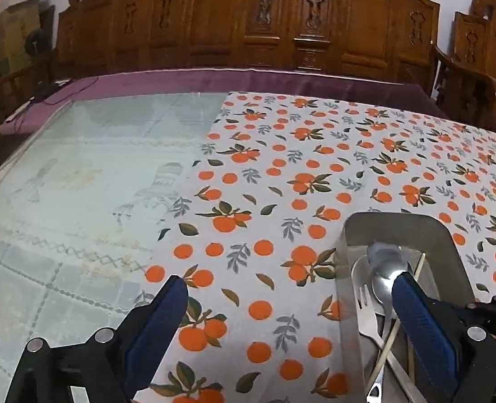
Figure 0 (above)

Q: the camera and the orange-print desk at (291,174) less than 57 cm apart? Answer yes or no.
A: Yes.
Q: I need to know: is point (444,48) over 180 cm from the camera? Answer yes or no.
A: No.
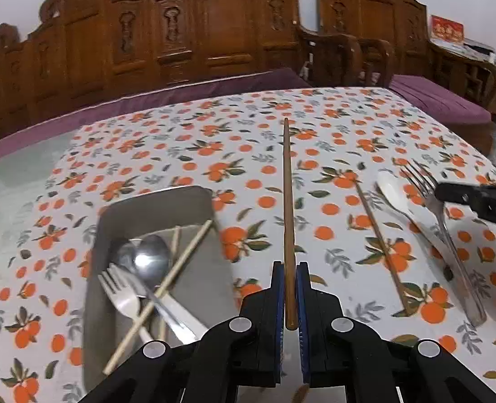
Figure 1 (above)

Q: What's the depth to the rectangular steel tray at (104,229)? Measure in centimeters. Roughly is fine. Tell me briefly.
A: It's about 26 cm away.
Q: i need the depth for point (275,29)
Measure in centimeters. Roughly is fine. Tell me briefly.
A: 112 cm from the camera.
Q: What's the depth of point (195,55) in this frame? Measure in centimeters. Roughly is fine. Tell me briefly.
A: Maybe 113 cm.
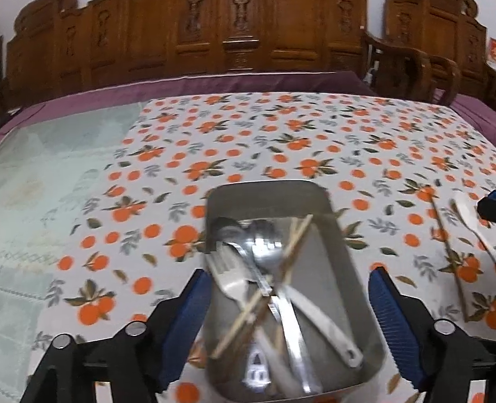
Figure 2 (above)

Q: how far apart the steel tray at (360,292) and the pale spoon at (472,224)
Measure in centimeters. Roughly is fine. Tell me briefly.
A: Estimated: 25 cm.
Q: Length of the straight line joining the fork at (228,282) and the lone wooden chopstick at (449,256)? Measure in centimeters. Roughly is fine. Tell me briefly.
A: ~25 cm
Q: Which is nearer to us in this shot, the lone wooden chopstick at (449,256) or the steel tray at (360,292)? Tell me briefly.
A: Pretty sure it's the steel tray.
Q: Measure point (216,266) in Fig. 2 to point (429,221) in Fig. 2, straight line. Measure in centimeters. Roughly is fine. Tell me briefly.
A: Looks like 27 cm.
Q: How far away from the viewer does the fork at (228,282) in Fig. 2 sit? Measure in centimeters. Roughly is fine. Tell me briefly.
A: Close to 24 cm.
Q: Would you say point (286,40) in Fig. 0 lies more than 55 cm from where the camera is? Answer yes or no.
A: Yes.
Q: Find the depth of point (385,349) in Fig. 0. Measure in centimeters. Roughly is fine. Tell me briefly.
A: Roughly 19 cm.
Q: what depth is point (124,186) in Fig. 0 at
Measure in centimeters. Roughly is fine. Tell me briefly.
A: Estimated at 39 cm.
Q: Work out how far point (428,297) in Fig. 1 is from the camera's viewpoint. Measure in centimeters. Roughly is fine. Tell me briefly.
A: Point (428,297) in Fig. 1 sits about 21 cm away.
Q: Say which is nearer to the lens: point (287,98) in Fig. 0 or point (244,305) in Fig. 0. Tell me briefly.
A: Should be point (244,305) in Fig. 0.
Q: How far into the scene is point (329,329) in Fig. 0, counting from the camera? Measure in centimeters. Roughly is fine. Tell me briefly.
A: It's about 23 cm away.
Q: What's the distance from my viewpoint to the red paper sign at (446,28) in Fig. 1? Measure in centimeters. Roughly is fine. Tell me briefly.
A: About 112 cm from the camera.
